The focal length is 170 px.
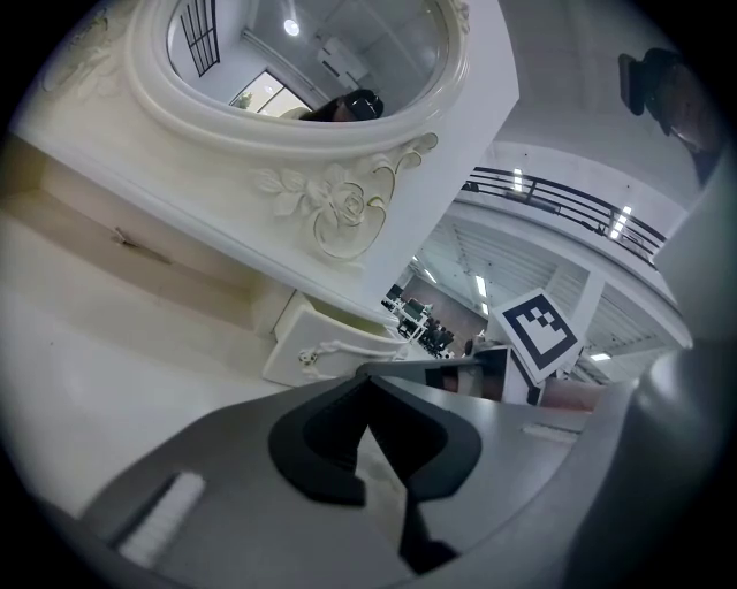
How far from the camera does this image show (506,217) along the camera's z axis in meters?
1.842

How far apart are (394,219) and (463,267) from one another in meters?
4.109

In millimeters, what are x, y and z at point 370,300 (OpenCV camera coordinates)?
(8, 23, 445)

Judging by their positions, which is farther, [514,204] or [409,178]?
[514,204]

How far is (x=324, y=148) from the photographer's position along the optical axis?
0.182 metres

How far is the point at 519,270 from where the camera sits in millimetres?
2369

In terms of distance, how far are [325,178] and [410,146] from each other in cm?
17.1

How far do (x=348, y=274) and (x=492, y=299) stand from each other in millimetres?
4436

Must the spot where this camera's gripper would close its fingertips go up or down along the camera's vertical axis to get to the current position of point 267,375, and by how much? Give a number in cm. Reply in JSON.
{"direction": "down", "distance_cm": 2.0}

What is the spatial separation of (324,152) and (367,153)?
71 millimetres

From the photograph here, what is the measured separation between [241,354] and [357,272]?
239mm

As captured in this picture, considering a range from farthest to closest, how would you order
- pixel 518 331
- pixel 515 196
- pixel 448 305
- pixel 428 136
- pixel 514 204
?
pixel 448 305, pixel 515 196, pixel 514 204, pixel 428 136, pixel 518 331

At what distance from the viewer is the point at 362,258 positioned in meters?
0.324

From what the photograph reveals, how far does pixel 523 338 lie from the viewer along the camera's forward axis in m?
0.101

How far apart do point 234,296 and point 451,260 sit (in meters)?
4.521

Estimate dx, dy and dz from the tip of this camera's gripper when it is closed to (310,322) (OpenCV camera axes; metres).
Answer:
(-0.052, -0.030, 0.020)

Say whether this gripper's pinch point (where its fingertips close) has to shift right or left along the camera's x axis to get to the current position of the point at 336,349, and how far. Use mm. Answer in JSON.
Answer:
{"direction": "left", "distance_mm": 34}

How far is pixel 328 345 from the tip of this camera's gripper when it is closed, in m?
0.051

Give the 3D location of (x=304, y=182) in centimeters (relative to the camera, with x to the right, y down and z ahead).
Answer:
(-8.4, -14.8, 20.4)

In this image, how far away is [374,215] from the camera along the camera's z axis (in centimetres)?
28.8

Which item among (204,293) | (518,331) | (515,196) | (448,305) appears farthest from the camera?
(448,305)

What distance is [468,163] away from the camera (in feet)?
1.327

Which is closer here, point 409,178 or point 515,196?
point 409,178

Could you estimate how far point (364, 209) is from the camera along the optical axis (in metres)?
0.256

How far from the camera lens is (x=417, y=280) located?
199.34 inches

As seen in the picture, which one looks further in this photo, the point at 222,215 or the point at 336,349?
the point at 222,215

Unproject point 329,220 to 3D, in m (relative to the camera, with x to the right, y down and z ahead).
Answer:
(-0.055, -0.107, 0.244)
